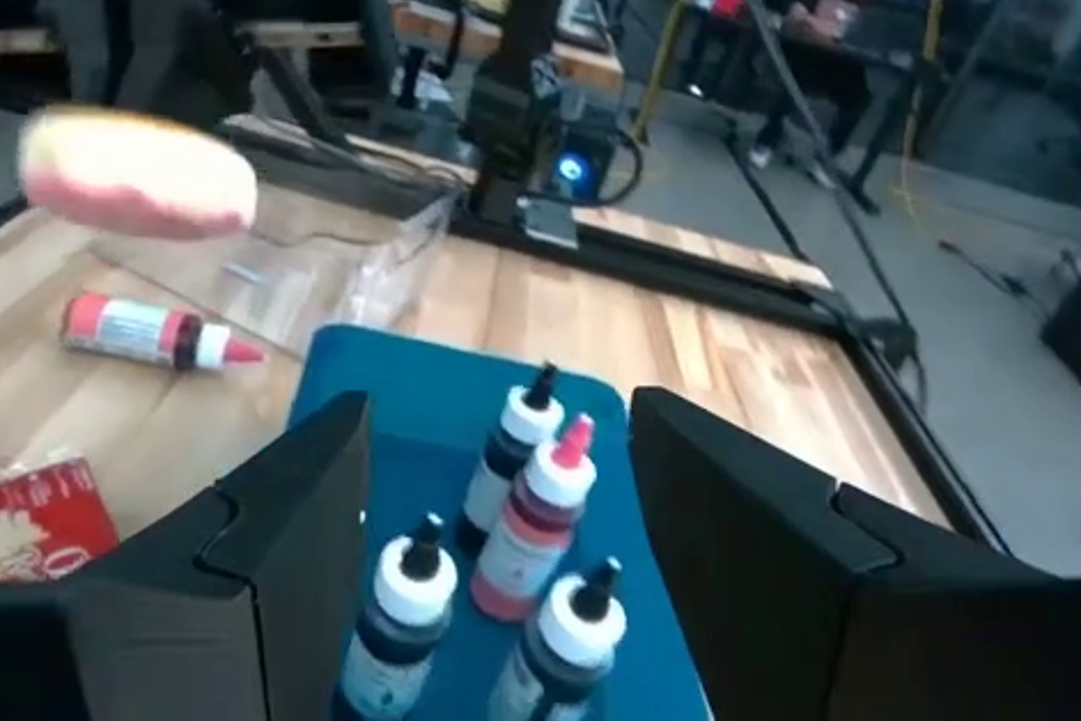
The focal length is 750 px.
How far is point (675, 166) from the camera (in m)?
4.00
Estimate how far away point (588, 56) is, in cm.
167.5
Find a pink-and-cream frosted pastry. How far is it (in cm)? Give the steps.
Pixel: (131, 173)
Opposite edges: (127, 232), (148, 117)
Apparent size = sqrt((148 - 127)^2 + (232 - 117)^2) = 117 px
Actual size ≈ 3.7 cm
Depth = focal length * actual size / apparent size = 750 * 3.7 / 117 = 23.7 cm
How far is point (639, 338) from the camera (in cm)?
64.3
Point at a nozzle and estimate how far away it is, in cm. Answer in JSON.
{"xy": [595, 595], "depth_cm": 25.9}
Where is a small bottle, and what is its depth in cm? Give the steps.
Pixel: (558, 664)
Opposite edges: (527, 627), (611, 669)
Apparent size = sqrt((611 - 527)^2 + (669 - 627)^2) = 94 px
Actual size ≈ 3.3 cm
Depth = focal length * actual size / apparent size = 750 * 3.3 / 94 = 26.3 cm
